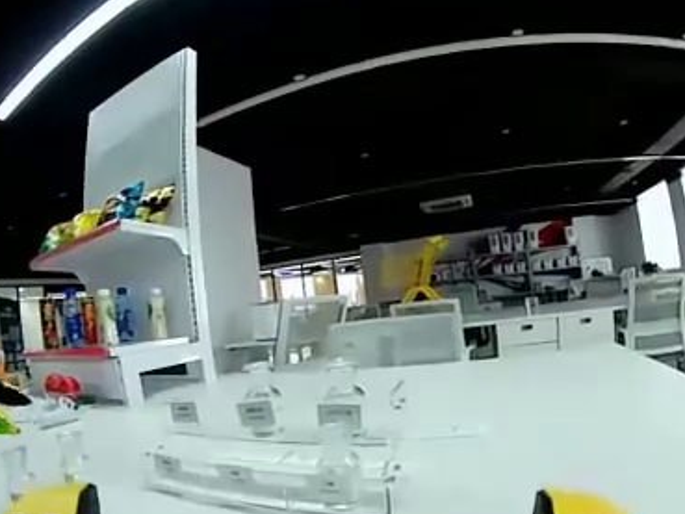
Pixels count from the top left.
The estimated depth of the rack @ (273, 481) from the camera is 362mm.
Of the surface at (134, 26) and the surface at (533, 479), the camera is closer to the surface at (533, 479).
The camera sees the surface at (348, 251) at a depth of 5920mm.
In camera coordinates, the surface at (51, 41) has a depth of 1538mm.
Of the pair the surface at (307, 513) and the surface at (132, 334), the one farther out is the surface at (132, 334).
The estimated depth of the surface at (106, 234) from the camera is 1051mm.
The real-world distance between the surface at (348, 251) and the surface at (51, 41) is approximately 4863mm.
